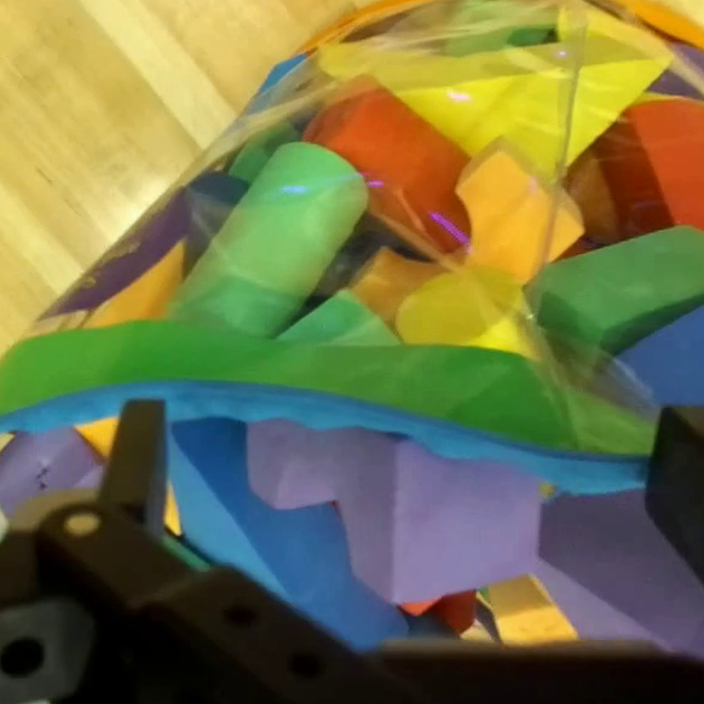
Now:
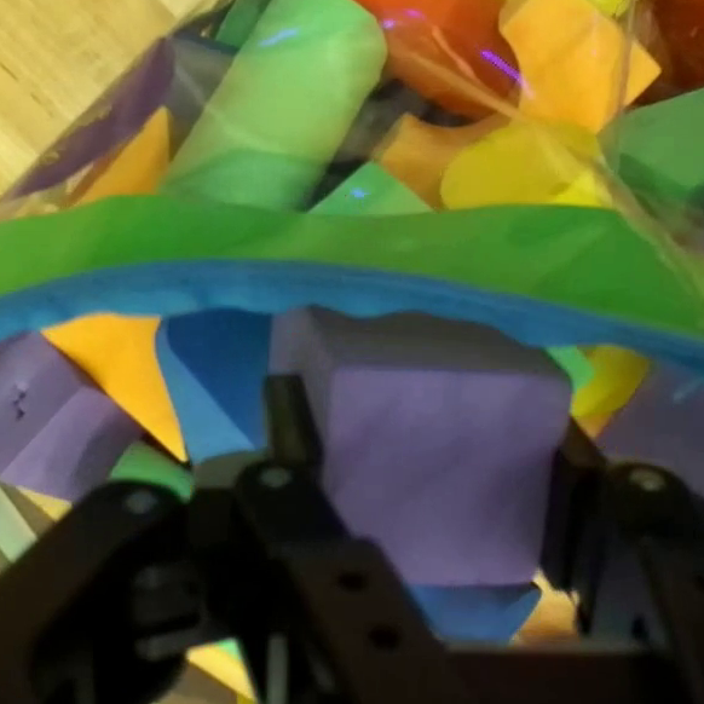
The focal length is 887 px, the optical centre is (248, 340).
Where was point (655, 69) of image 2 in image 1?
[578, 230]
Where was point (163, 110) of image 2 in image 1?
[179, 246]
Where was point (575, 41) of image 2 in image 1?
[513, 206]
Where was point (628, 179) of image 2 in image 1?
[548, 322]
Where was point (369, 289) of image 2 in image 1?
[324, 407]
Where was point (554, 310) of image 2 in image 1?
[457, 430]
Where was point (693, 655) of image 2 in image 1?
on the gripper
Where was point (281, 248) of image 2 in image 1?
[262, 371]
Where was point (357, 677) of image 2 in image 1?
on the gripper
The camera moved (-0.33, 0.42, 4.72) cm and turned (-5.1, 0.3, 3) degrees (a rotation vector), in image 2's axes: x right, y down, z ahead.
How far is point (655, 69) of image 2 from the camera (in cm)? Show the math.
Same point in image 1: (578, 230)
Lens distortion: small
Without the rotation = (578, 230) rotated by (5.1, -0.3, -3) degrees = (570, 132)
Parallax in x = 570 - 655 = -85 px
Pixels from centre = 570 - 248 = 322 px
Depth = (focal length * move right - pixels from centre * move ahead) / parallax = (887 * (-0.33) - 322 * 4.72) / (-85) = (-292.71 - 1519.84) / (-85) = -1812.55 / (-85) = 21.3 cm
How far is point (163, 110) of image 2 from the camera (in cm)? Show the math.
Same point in image 1: (179, 246)
Lens distortion: small
Without the rotation = (179, 246) rotated by (5.1, -0.3, -3) degrees = (166, 169)
Parallax in y = 169 - 110 = 59 px
Pixels from centre = 169 - 340 = -171 px
Depth = (focal length * move down - pixels from centre * move ahead) / parallax = (887 * 0.42 - (-171) * 4.72) / 59 = (372.54 - (-807.12)) / 59 = 1179.66 / 59 = 20.0 cm
